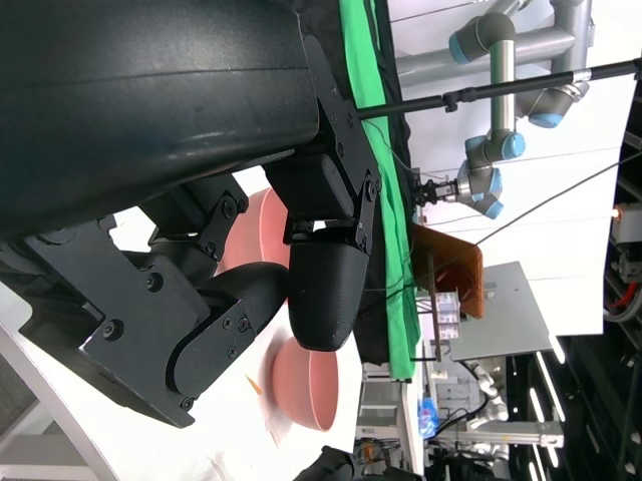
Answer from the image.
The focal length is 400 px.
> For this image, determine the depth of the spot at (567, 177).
6.6 ft.
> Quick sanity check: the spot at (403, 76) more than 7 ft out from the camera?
No.
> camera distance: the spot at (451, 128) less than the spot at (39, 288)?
No.
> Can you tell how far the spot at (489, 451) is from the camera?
9.3 ft.
